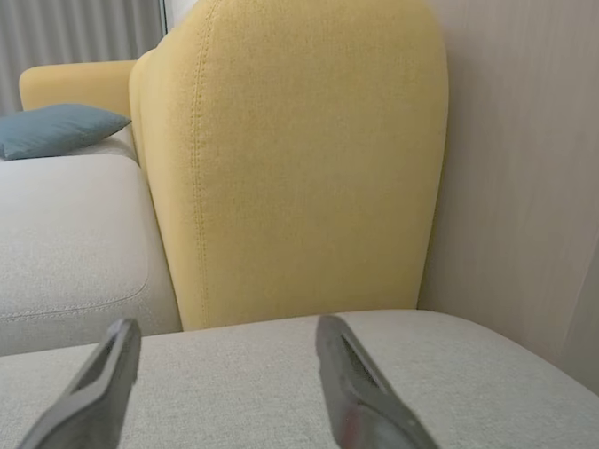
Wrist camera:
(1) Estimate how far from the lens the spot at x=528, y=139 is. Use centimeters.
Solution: 46.3 cm.
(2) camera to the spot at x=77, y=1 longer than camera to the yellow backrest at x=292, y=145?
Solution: Yes.
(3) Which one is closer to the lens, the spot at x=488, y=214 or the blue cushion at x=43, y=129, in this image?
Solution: The spot at x=488, y=214.
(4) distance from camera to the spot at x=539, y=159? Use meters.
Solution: 0.452 m.
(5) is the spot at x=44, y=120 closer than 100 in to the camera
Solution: Yes.
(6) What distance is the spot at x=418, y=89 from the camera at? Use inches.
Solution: 19.4 in.
